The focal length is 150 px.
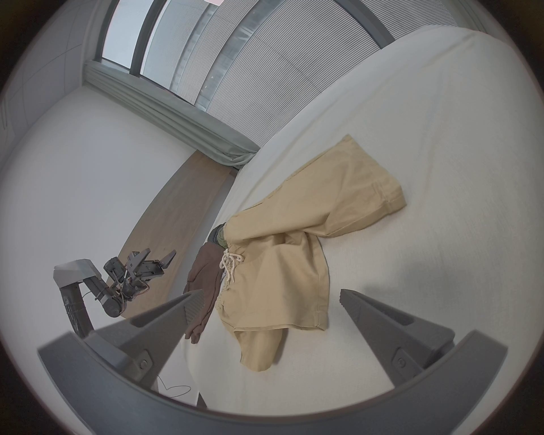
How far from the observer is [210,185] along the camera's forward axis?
1183 mm

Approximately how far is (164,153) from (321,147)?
1342 millimetres

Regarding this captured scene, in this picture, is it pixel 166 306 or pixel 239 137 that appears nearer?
pixel 166 306

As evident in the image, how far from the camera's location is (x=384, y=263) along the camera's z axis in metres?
0.126

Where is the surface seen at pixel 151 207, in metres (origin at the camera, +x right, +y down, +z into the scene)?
(-0.841, -0.073, 0.854)

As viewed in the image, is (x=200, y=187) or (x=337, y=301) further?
(x=200, y=187)

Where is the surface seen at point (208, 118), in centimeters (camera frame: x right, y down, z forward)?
(-51.8, -82.6, 102.0)

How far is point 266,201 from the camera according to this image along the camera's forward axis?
0.433m

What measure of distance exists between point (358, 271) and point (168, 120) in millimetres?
1588

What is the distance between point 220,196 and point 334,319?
1.217 meters

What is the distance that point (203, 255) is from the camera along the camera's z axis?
0.568 meters

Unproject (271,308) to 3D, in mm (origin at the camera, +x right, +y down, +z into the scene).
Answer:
(0, 108, 159)

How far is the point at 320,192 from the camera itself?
222 millimetres

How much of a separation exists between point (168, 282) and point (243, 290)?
792 millimetres

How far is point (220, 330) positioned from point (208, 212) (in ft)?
3.083

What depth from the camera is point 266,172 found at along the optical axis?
619 millimetres

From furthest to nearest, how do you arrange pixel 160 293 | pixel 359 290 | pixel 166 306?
1. pixel 160 293
2. pixel 359 290
3. pixel 166 306

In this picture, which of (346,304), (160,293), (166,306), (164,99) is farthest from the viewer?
(164,99)

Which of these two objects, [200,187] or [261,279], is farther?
[200,187]

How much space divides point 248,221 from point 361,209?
259 mm

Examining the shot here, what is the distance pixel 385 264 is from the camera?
0.407 ft

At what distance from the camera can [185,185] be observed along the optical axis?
1054 mm

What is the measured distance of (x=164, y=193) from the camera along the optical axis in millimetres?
939
